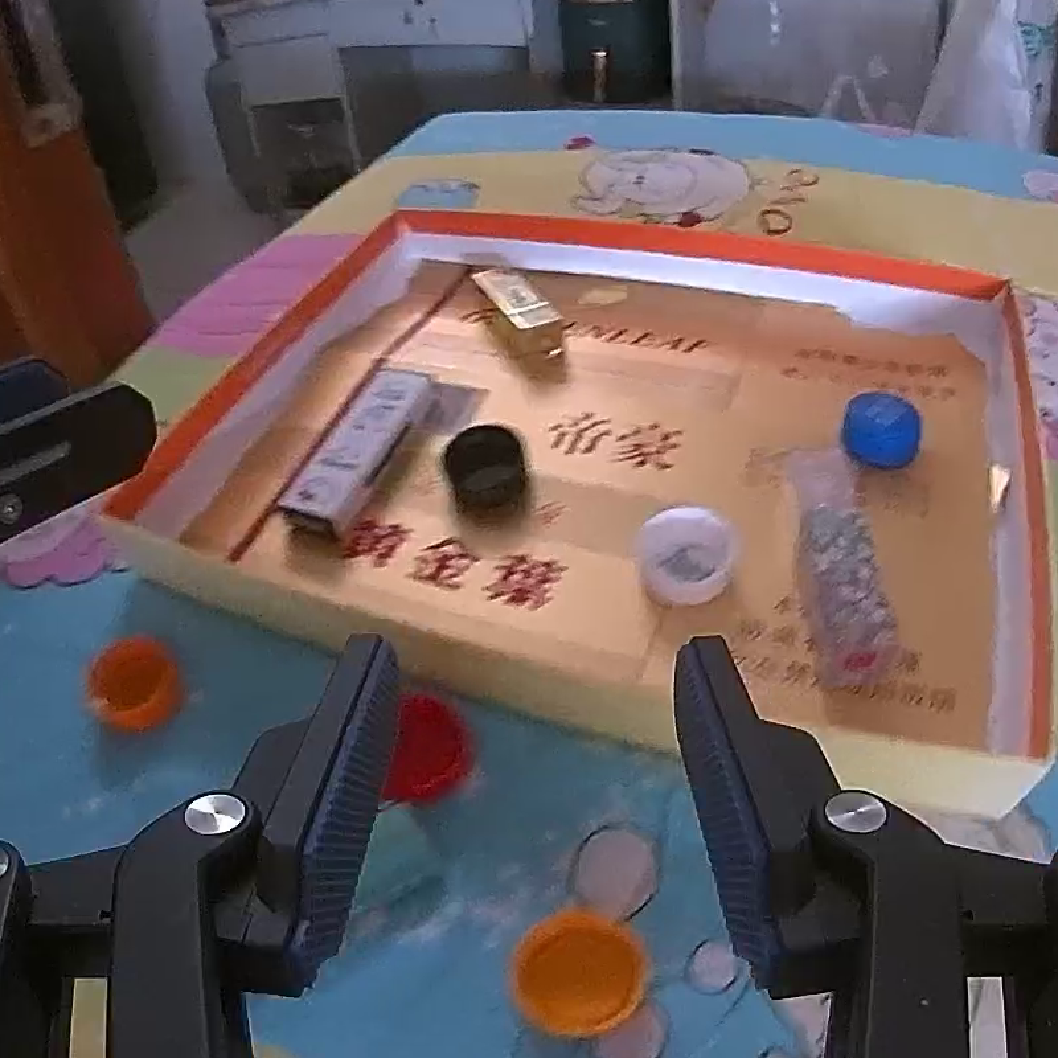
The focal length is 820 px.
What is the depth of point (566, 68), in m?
1.736
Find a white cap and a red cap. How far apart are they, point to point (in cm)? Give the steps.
White cap: at (687, 553), depth ≈ 24.3 cm
Red cap: at (431, 747), depth ≈ 20.5 cm
Gap in the image plane ≈ 8.7 cm
Depth gap = 24.3 - 20.5 = 3.8 cm
Straight-line distance = √(gap in the image plane² + depth gap²) = √(8.7² + 3.8²) = 9.5 cm
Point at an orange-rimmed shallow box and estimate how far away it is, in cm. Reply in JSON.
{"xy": [1034, 467], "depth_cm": 23.1}
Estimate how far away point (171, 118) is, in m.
2.600
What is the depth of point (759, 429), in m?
0.293
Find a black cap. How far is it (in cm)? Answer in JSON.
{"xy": [484, 470], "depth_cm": 28.2}
